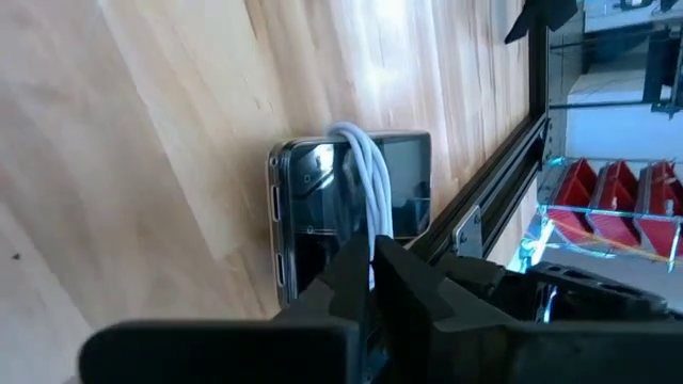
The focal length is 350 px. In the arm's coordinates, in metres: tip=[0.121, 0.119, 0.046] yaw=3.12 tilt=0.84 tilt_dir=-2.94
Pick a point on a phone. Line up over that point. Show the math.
Phone: pixel (316, 195)
Going straight down, the gripper lands at: (294, 227)
Error right in the picture ≈ 0.010 m
Error up in the picture ≈ 0.011 m
Picture right, in the arm's axes = (cos(yaw), sin(yaw)) = (cos(3.12), sin(3.12)) = (-1.000, 0.022)
Picture up, in the arm's axes = (-sin(yaw), cos(yaw)) = (-0.022, -1.000)
Move = error right × picture right + error up × picture up = 0.010 × (-1.000, 0.022) + 0.011 × (-0.022, -1.000) = (-0.010, -0.011) m
Goal = tip + move = (0.121, 0.119) + (-0.010, -0.011) = (0.111, 0.108) m
Length of the move = √((-0.010)² + (-0.011)²) = 0.015 m
Lined up before the move (within 0.02 m)? 0.015 < 0.02, so yes
